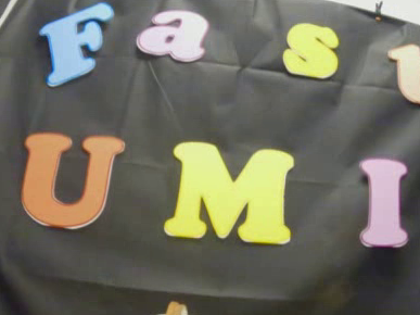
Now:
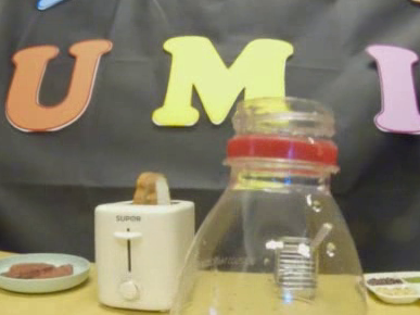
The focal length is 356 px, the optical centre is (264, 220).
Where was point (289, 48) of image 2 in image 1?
[290, 160]
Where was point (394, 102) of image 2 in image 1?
[379, 218]
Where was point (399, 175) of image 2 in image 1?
[377, 279]
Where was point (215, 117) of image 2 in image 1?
[220, 231]
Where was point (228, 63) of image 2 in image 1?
[234, 176]
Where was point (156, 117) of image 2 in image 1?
[168, 228]
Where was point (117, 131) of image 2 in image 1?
[131, 234]
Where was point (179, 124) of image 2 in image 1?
[188, 236]
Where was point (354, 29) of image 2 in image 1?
[352, 137]
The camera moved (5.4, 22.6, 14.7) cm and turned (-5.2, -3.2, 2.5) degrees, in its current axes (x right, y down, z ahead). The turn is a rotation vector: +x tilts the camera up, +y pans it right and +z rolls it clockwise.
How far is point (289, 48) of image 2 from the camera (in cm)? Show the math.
Match in image 1: (290, 160)
Lens distortion: too large to triangulate
Depth ≈ 83.1 cm
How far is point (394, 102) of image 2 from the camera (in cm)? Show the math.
Match in image 1: (379, 218)
Lens distortion: too large to triangulate
Depth ≈ 83.8 cm
